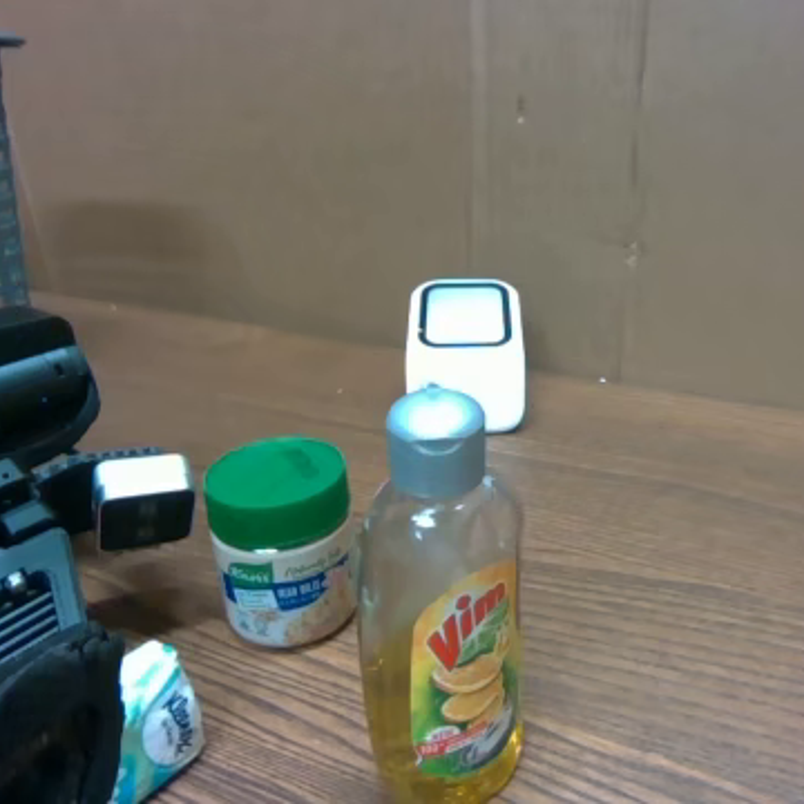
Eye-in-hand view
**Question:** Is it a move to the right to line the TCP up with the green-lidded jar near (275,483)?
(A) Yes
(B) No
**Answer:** (B)

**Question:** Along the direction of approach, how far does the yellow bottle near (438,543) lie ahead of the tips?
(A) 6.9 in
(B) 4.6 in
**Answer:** (B)

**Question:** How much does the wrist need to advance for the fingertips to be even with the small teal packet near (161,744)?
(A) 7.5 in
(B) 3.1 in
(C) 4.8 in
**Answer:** (C)

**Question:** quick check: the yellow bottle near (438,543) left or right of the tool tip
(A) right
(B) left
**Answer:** (B)

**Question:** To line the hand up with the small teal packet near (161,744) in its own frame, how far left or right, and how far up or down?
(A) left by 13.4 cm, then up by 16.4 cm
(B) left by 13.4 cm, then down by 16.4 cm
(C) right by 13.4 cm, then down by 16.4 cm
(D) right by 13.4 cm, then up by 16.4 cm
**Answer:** (B)

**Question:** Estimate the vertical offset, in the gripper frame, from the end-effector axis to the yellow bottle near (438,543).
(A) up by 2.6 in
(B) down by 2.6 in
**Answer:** (B)

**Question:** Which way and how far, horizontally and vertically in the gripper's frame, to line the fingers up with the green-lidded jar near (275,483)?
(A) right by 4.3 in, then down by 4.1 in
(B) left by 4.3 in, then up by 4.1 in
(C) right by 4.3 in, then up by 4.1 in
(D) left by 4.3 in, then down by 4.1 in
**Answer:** (D)

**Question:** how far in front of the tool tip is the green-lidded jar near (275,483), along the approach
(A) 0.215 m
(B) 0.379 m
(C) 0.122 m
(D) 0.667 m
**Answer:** (A)

